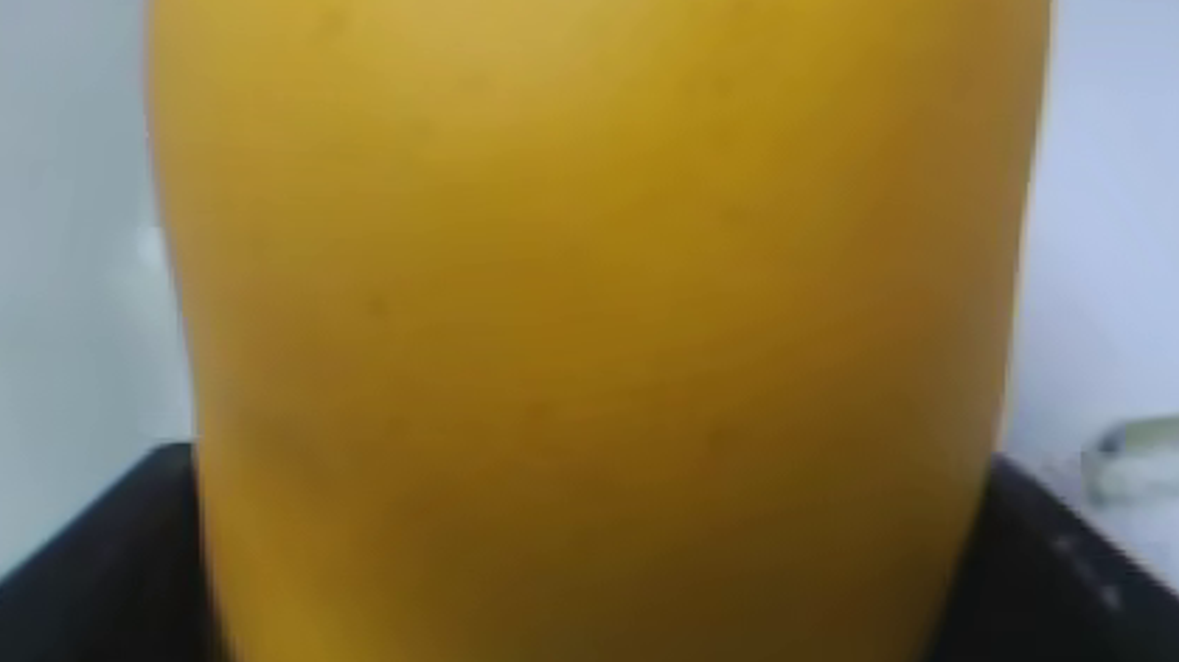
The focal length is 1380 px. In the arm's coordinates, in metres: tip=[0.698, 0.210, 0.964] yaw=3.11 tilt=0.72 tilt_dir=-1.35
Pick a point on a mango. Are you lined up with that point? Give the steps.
Mango: pixel (599, 175)
Going straight down, the gripper lands at: (573, 580)
Gap right in the picture: about 0.012 m
Gap up in the picture: about 0.016 m
Picture right, in the arm's axes = (cos(yaw), sin(yaw)) = (cos(3.11), sin(3.11)) = (-1.000, 0.032)
Picture up, in the arm's axes = (-sin(yaw), cos(yaw)) = (-0.032, -1.000)
Move = gap right * picture right + gap up * picture up = 0.012 * (-1.000, 0.032) + 0.016 * (-0.032, -1.000) = (-0.013, -0.016) m
Target = tip + move = (0.698, 0.210) + (-0.013, -0.016) = (0.685, 0.194) m
Length of the move = sqrt((-0.013)^2 + (-0.016)^2) = 0.021 m
Lined up (within 0.02 m)? 0.021 >= 0.02, so no
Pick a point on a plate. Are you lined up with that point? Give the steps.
Plate: pixel (12, 284)
Going straight down, the gripper lands at: (573, 580)
Gap right in the picture: about -0.163 m
Gap up in the picture: about 0.071 m
Picture right, in the arm's axes = (cos(yaw), sin(yaw)) = (cos(3.11), sin(3.11)) = (-1.000, 0.032)
Picture up, in the arm's axes = (-sin(yaw), cos(yaw)) = (-0.032, -1.000)
Move = gap right * picture right + gap up * picture up = -0.163 * (-1.000, 0.032) + 0.071 * (-0.032, -1.000) = (0.161, -0.076) m
Target = tip + move = (0.698, 0.210) + (0.161, -0.076) = (0.859, 0.134) m
Length of the move = sqrt(0.161^2 + (-0.076)^2) = 0.178 m
Lined up (within 0.02 m)? 0.178 >= 0.02, so no
